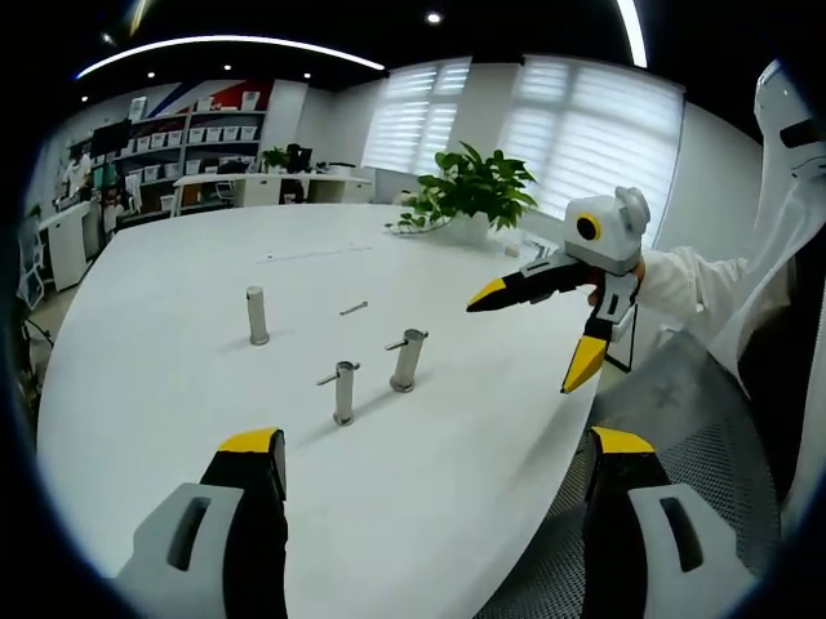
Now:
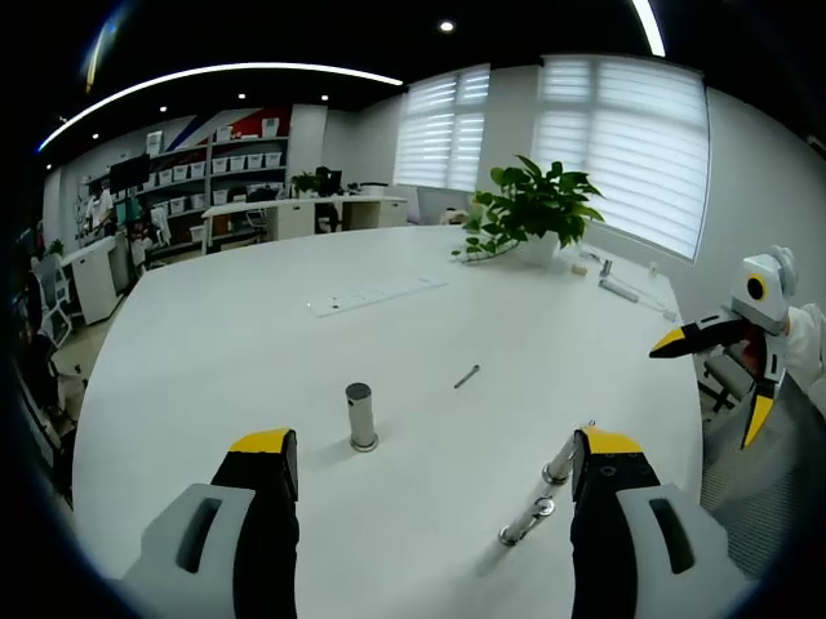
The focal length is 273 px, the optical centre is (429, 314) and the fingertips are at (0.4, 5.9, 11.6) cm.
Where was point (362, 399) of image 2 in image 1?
[255, 295]
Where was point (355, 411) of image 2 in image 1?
[250, 307]
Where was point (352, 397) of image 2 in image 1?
[249, 294]
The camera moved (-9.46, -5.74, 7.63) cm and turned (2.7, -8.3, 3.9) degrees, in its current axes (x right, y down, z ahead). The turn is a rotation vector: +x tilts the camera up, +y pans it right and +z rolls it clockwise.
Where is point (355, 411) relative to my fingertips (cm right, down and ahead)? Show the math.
In image 1: (250, 307)
Lens distortion: too large to triangulate
Depth ≈ 19.1 cm
Right of the camera ≈ -5.6 cm
Down from the camera ≈ 7.3 cm
From the fingertips = (right, down, depth) − fingertips = (-5.6, 7.3, 19.1) − (0.4, 5.9, 11.6) = (-6.0, 1.4, 7.5) cm
Between the fingers? no
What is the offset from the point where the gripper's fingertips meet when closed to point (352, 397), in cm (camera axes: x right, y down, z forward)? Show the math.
In image 1: (249, 294)
Lens distortion: too large to triangulate
Depth ≈ 18.5 cm
Right of the camera ≈ -5.6 cm
Down from the camera ≈ 6.0 cm
From the fingertips = (right, down, depth) − fingertips = (-5.6, 6.0, 18.5) − (0.4, 5.9, 11.6) = (-6.0, 0.1, 6.9) cm
Between the fingers? no
